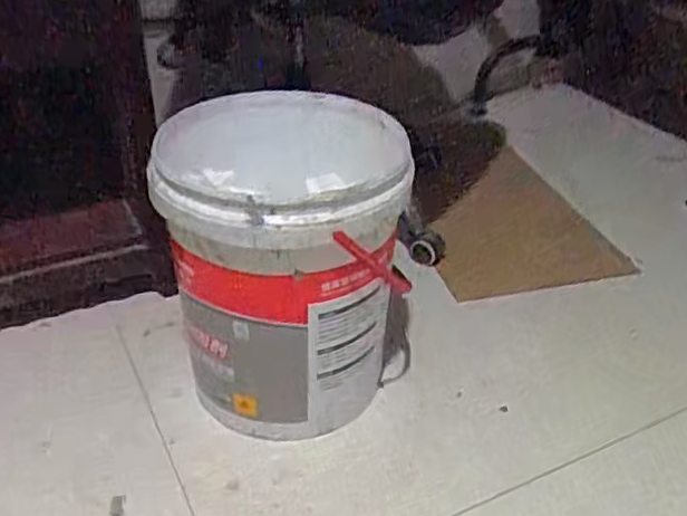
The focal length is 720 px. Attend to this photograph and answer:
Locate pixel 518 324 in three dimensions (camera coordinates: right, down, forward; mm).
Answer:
(280, 106, 1155)

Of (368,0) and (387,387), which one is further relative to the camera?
(368,0)

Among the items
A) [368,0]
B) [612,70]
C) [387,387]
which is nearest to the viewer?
[387,387]

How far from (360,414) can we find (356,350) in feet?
0.40

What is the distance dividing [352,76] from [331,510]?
0.81 meters

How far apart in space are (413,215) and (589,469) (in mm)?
510

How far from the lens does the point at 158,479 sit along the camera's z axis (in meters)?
0.92

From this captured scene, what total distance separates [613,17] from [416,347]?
1.10 meters

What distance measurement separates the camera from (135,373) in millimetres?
1107

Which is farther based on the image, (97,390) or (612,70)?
(612,70)

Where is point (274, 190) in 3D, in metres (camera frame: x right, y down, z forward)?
(-0.097, -0.095, 1.018)

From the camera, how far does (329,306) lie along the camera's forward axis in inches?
33.05

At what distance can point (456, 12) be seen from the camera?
1.22m

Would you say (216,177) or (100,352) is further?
(100,352)

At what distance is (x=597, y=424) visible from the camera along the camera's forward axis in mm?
990

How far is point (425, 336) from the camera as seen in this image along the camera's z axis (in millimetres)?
1127

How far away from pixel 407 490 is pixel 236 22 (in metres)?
0.77

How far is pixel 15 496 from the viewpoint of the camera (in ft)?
3.21

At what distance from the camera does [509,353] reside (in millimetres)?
1091

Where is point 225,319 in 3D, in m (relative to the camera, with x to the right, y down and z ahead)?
(-0.140, 0.074, 0.858)

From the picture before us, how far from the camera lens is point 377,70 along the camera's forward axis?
52.68 inches

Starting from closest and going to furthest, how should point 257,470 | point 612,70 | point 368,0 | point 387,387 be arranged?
point 257,470
point 387,387
point 368,0
point 612,70

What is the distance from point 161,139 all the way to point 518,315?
628mm
